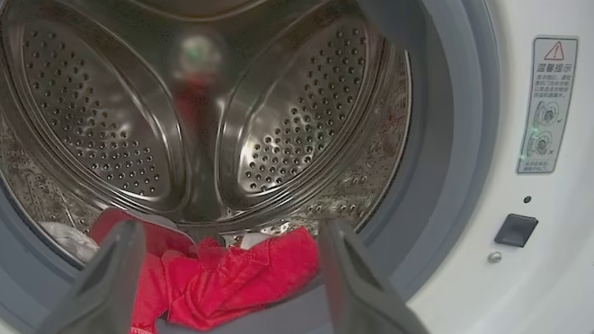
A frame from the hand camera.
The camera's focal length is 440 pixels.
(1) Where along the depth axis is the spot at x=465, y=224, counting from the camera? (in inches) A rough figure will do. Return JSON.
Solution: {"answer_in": 11}
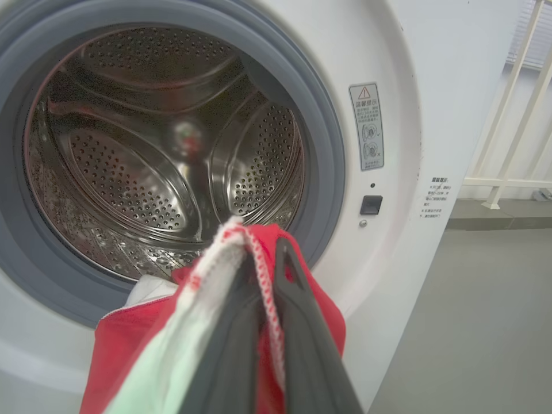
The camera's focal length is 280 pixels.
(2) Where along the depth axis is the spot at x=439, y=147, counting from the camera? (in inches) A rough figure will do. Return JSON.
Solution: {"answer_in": 11}
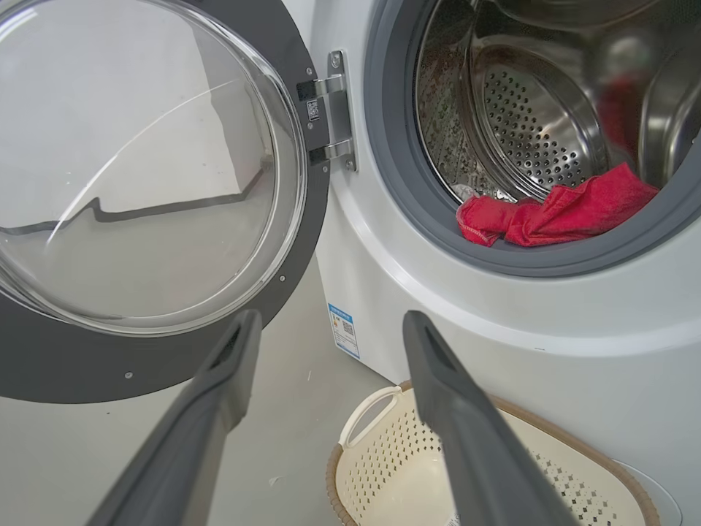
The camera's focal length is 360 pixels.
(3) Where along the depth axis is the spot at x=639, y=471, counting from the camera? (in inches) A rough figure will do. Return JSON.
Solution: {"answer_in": 14}
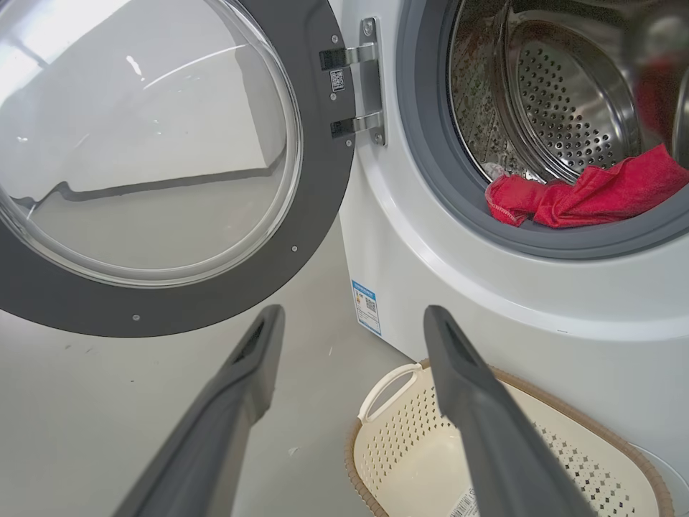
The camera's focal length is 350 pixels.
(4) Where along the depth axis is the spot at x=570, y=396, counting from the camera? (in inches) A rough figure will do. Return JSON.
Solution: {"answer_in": 15}
